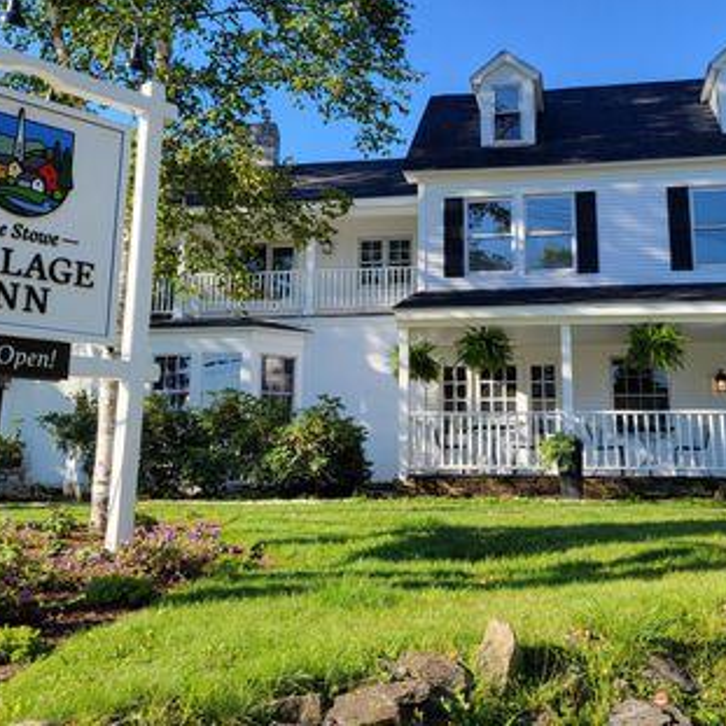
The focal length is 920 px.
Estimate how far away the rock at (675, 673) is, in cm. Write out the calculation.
Opposite edges: (646, 661), (697, 686)
Physical size ≈ 28.6 cm
Size in pixels = sqrt((697 - 646)^2 + (686 - 661)^2) = 57 px
Depth = focal length * physical size / size in pixels = 920 * 28.6 / 57 = 461.6 cm
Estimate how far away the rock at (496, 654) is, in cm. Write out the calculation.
Opposite edges: (505, 621), (488, 687)
Physical size ≈ 33.1 cm
Size in pixels = sqrt((505 - 488)^2 + (687 - 621)^2) = 68 px
Depth = focal length * physical size / size in pixels = 920 * 33.1 / 68 = 447.8 cm
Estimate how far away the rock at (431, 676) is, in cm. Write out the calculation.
Opposite edges: (397, 659), (471, 684)
Physical size ≈ 36.7 cm
Size in pixels = sqrt((471 - 397)^2 + (684 - 659)^2) = 78 px
Depth = focal length * physical size / size in pixels = 920 * 36.7 / 78 = 432.9 cm
